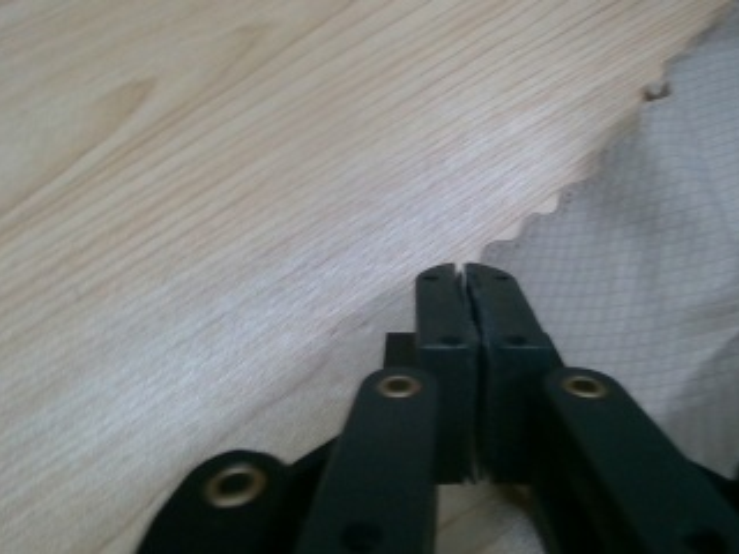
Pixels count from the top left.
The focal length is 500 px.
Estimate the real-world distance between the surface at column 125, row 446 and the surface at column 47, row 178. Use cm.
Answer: 7.3cm
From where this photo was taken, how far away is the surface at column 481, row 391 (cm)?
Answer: 7.9cm
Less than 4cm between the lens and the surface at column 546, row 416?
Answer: no
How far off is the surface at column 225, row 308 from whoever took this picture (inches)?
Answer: 4.7in
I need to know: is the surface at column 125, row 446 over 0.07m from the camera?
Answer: yes
